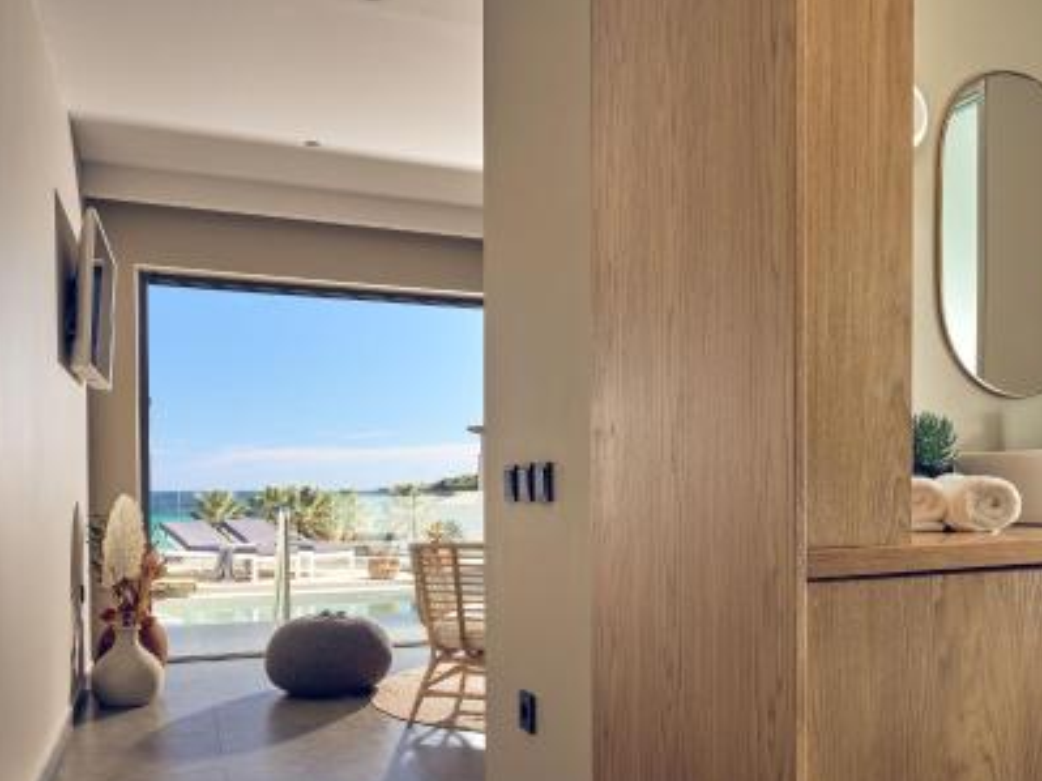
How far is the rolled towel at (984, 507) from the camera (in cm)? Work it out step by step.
Endpoints: (945, 502), (1022, 506)
Actual span ≈ 11.9 cm
Span in pixels = √((1022 - 945)² + (506 - 502)²) = 77 px
Focal length ≈ 1010 px
Depth = focal length · actual span / span in pixels = 1010 · 11.9 / 77 = 156.1 cm
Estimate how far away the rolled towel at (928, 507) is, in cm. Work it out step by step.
Endpoints: (928, 478), (928, 531)
Actual span ≈ 8.2 cm
Span in pixels = 531 - 478 = 53 px
Depth = focal length · actual span / span in pixels = 1010 · 8.2 / 53 = 156.3 cm
